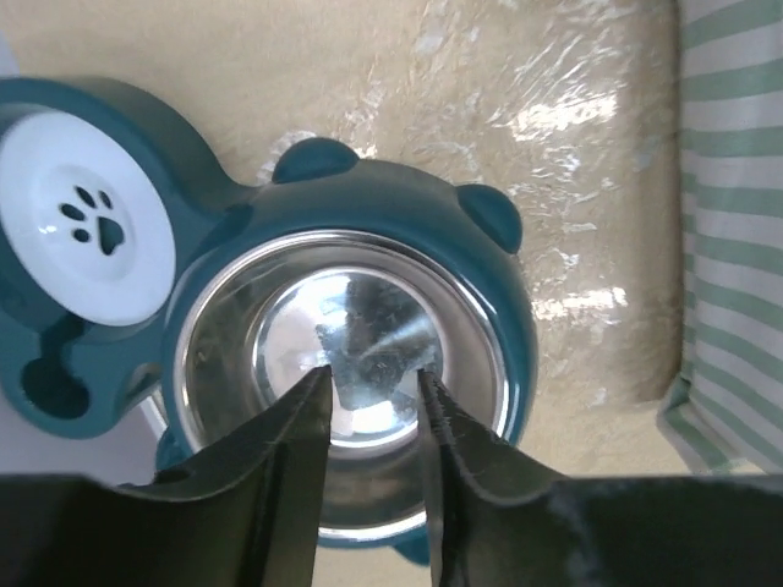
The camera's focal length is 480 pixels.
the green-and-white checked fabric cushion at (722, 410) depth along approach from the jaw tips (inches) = 0.4
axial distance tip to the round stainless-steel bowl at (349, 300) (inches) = 1.3
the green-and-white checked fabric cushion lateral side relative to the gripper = right
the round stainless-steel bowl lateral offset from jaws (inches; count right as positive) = -0.4
